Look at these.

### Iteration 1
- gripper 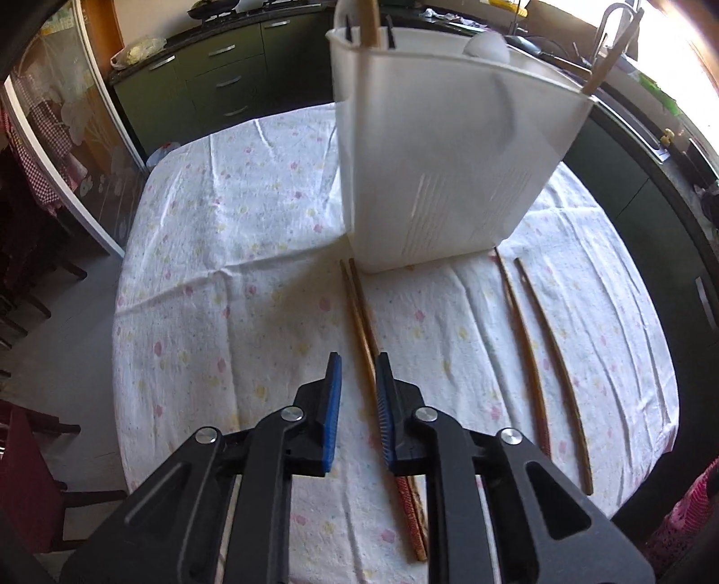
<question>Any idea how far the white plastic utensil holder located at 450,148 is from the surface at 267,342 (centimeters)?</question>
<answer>Approx. 16.2 centimetres.</answer>
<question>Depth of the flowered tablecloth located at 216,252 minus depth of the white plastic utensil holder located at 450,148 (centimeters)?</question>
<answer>Approx. 10.7 centimetres.</answer>
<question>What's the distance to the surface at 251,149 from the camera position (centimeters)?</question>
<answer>Approx. 28.3 centimetres.</answer>
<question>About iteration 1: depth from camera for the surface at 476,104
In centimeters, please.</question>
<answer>Approx. 8.5 centimetres.</answer>

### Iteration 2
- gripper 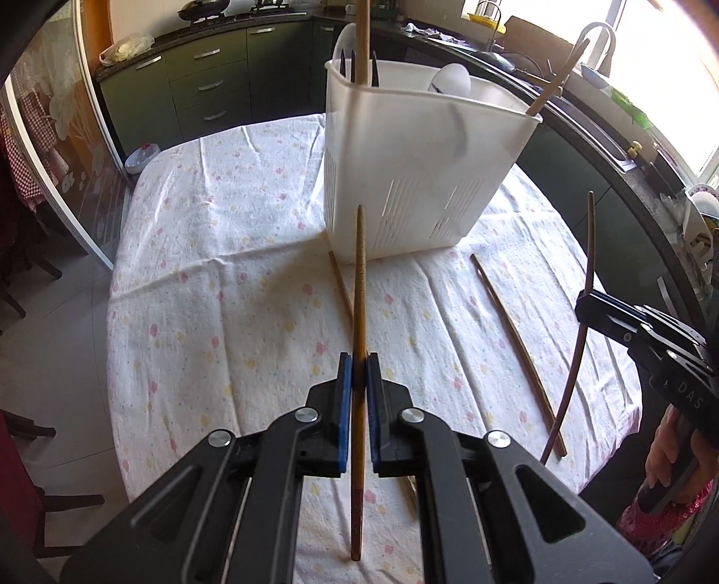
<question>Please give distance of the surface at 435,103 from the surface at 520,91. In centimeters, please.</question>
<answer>Approx. 66.5 centimetres.</answer>
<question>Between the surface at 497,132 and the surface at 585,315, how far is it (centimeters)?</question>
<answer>Approx. 12.5 centimetres.</answer>
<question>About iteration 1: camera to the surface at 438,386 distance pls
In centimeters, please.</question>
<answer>Approx. 17.1 centimetres.</answer>
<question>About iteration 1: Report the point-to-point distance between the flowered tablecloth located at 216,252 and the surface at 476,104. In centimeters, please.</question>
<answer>Approx. 21.8 centimetres.</answer>
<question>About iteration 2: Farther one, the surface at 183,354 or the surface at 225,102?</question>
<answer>The surface at 225,102.</answer>
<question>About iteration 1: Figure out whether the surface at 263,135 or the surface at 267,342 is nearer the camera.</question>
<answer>The surface at 267,342.</answer>
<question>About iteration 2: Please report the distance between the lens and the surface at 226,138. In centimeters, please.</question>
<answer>Approx. 32.4 centimetres.</answer>
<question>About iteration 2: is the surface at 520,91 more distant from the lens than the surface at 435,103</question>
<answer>Yes.</answer>
